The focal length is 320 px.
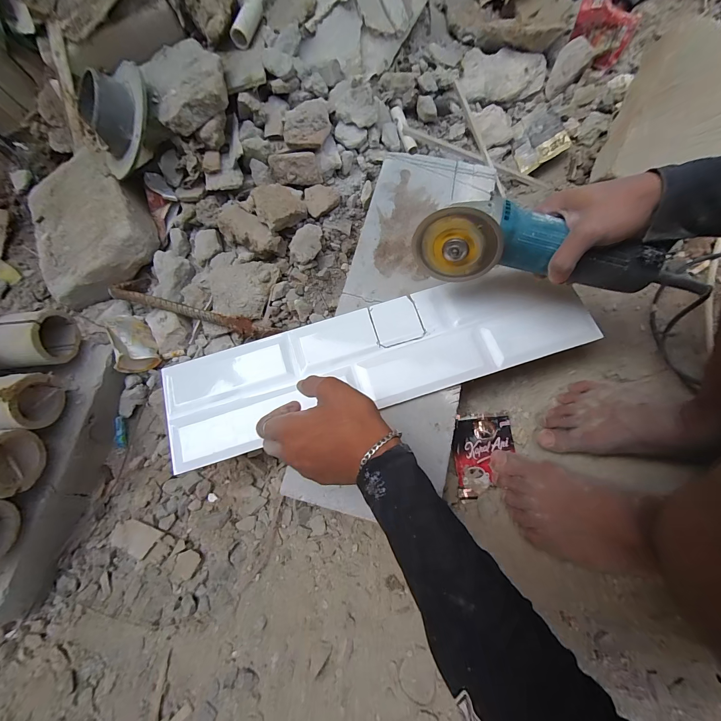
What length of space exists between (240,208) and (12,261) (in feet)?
1.748

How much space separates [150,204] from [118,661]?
2.313 feet

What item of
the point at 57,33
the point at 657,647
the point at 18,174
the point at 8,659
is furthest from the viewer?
the point at 18,174

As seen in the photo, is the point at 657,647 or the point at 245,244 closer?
the point at 657,647

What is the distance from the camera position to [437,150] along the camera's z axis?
61.2cm

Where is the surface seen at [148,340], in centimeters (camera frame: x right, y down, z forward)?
(-35.5, -3.4, 53.2)

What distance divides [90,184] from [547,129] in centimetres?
82.8

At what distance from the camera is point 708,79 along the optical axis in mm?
461

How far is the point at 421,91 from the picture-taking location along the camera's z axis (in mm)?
634

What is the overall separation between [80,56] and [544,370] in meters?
0.986

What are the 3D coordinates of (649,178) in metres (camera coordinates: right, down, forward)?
(0.284, -0.179, 0.313)

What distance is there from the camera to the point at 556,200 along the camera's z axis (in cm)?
36.4

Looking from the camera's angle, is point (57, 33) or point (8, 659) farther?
point (57, 33)

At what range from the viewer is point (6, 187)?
0.678m

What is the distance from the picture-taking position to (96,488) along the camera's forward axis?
1.629ft

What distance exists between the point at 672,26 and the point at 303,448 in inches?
37.85

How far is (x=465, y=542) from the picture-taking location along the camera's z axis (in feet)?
0.757

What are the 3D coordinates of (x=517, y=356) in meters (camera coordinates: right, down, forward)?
(0.216, -0.006, 0.437)

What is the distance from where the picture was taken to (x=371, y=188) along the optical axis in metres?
0.596

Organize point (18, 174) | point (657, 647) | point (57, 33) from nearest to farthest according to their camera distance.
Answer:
1. point (657, 647)
2. point (57, 33)
3. point (18, 174)

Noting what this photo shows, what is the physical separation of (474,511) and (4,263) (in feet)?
3.289

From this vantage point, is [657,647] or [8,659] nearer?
[657,647]

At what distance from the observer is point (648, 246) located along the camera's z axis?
0.348 m
